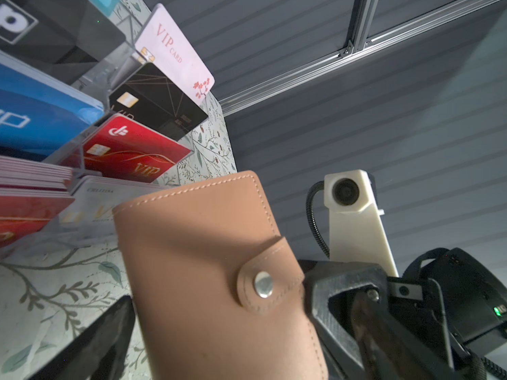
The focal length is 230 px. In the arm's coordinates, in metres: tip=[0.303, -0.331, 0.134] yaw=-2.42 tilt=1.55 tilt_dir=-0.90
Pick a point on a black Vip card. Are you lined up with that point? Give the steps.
Black Vip card: pixel (148, 98)
Where the gripper would land if lowered straight down: (240, 309)
Error right in the image ≈ -0.077 m
Error up in the image ≈ 0.102 m
Image right, in the arm's axes = (cos(yaw), sin(yaw)) = (cos(-2.42), sin(-2.42)) = (-0.751, -0.661)
Image up, in the arm's axes = (-sin(yaw), cos(yaw)) = (0.661, -0.751)
Move = error right × image right + error up × image up = -0.077 × (-0.751, -0.661) + 0.102 × (0.661, -0.751) = (0.125, -0.026) m
Goal = tip + move = (0.303, -0.331) + (0.125, -0.026) = (0.428, -0.357) m
Length of the move = √(0.125² + (-0.026)²) = 0.128 m
Lined up (within 0.02 m)? 0.128 ≥ 0.02, so no
